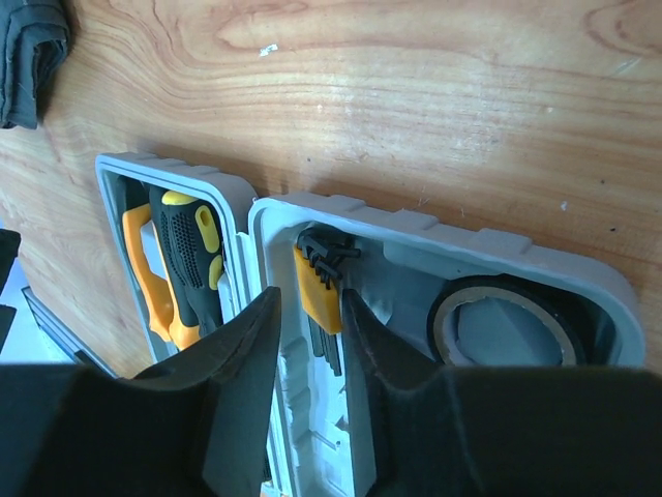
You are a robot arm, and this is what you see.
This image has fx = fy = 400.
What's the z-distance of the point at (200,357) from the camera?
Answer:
8.3 cm.
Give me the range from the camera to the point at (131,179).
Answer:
21.5 cm.
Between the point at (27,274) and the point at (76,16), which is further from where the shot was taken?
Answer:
The point at (27,274).
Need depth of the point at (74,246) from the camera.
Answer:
38.8 cm.
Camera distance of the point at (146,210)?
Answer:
22.4 cm.
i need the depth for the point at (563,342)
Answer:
9.6 cm.
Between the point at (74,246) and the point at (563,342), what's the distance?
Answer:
42.1 cm.
